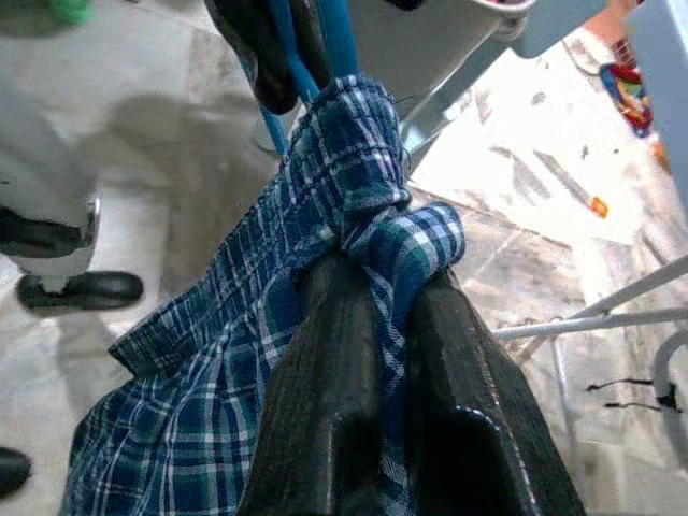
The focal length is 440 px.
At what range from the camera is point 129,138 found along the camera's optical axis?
92.7 cm

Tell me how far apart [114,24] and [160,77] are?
164 mm

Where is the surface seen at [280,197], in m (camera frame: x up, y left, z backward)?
(0.016, 0.017, -0.123)

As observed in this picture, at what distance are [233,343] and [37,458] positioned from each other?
0.75m

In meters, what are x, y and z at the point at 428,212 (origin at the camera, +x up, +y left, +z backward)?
(0.008, -0.016, -0.082)

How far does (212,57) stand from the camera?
1.09 m

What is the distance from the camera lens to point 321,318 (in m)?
0.07

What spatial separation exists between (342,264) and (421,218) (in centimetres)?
1.7

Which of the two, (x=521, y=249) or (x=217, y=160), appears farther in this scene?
(x=521, y=249)

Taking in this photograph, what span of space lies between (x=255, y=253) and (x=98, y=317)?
0.75 meters

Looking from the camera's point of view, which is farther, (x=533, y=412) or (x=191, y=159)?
(x=191, y=159)

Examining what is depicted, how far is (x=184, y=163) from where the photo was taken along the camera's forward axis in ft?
3.14

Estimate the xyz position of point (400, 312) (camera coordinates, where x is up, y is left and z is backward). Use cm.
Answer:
(-1.0, -1.0, -7.2)

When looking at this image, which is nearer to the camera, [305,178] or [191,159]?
[305,178]

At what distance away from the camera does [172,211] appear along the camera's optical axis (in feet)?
2.98

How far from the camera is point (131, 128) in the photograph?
937 millimetres

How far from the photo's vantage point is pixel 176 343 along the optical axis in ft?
0.60

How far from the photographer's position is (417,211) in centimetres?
8.3

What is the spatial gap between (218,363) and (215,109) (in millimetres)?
1024

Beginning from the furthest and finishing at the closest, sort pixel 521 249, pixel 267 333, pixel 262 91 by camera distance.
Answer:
pixel 521 249 → pixel 262 91 → pixel 267 333

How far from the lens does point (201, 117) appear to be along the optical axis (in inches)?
39.89

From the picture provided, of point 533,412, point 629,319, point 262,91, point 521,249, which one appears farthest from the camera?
point 521,249

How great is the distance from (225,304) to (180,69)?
41.45 inches
